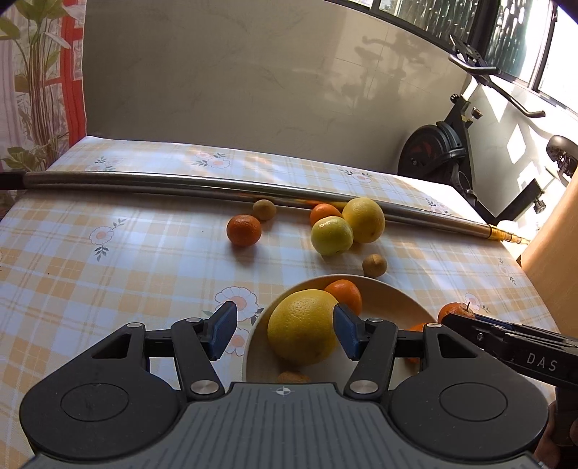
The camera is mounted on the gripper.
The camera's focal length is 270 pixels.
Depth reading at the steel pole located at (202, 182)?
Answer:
0.332 metres
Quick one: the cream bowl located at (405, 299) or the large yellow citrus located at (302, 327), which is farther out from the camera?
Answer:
the cream bowl
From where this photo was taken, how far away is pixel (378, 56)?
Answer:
1.118 metres
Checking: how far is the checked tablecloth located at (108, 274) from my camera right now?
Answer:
0.228 metres
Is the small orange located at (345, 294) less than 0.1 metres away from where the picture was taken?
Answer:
nope
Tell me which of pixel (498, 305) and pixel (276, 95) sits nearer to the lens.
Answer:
pixel (498, 305)
